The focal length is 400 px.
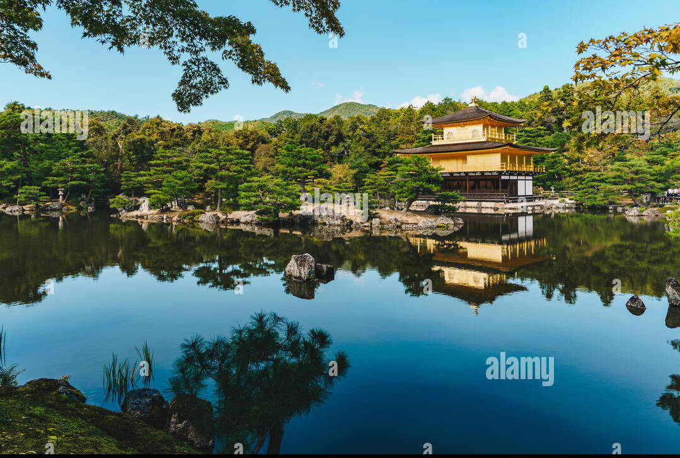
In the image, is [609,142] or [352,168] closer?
[609,142]

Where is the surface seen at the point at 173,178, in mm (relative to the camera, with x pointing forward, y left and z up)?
(31472, 13251, 3975)

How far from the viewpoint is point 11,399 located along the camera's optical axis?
4333 mm

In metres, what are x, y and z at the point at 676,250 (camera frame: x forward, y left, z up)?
(16.20, -13.54, -0.86)

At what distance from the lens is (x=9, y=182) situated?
35514 mm

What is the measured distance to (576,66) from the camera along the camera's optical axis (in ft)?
15.7

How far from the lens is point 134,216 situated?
32.3 metres

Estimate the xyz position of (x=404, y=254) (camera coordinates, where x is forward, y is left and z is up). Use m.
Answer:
(16.98, -2.73, -1.10)

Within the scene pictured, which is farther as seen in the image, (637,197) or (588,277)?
(637,197)

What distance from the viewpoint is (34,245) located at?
58.7 ft

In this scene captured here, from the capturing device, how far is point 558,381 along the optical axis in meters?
6.31

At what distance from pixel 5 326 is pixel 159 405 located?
19.2 ft

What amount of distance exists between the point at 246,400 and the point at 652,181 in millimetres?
37148

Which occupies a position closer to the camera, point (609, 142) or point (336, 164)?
point (609, 142)

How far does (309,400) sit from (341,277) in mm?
9014

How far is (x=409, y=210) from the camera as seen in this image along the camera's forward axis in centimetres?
3133

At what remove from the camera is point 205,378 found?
4.43 metres

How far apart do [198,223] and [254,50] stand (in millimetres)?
23108

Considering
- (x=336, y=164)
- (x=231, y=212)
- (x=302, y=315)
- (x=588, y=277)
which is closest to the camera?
(x=302, y=315)

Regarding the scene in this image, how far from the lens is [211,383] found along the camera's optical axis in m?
6.07

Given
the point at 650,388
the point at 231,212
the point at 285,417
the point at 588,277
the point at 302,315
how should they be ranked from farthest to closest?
the point at 231,212
the point at 588,277
the point at 302,315
the point at 650,388
the point at 285,417

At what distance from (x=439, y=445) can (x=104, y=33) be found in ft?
26.8

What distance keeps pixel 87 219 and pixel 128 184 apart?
739cm
